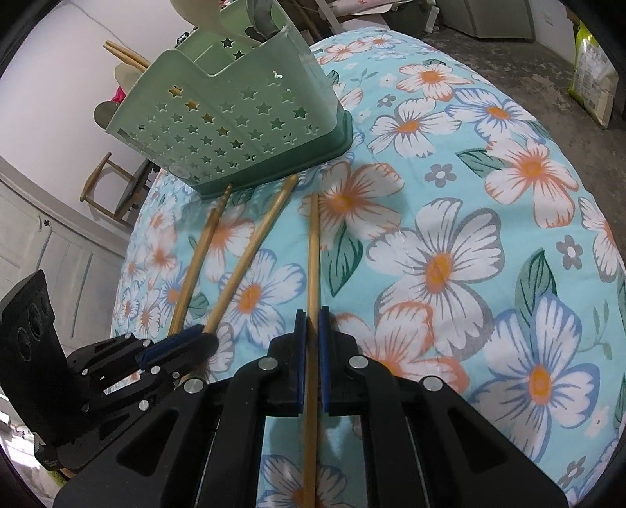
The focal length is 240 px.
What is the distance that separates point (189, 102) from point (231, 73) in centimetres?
3.8

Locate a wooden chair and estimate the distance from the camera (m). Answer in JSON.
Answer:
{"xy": [114, 187], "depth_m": 1.204}

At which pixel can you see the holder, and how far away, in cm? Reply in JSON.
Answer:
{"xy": [218, 97], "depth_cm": 12.1}

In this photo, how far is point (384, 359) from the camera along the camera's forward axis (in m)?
0.10

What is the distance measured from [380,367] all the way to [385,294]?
0.135 ft

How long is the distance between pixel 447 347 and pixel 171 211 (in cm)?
30.1

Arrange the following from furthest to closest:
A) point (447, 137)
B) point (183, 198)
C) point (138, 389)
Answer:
point (183, 198)
point (447, 137)
point (138, 389)

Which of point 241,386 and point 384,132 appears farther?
point 384,132

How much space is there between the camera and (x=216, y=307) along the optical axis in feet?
0.51

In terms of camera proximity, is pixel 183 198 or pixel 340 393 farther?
pixel 183 198

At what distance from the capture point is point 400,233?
0.12 m

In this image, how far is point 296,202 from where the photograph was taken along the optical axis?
0.16m

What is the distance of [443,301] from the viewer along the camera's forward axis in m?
0.09

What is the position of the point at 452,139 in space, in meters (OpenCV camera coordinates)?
(0.090, -0.075, 0.119)

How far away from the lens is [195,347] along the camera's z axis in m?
0.14

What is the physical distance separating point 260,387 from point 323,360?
1.02 inches

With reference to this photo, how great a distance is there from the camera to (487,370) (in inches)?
2.78

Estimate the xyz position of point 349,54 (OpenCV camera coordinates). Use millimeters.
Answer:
(49, -248, 212)

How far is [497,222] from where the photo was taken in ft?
0.29
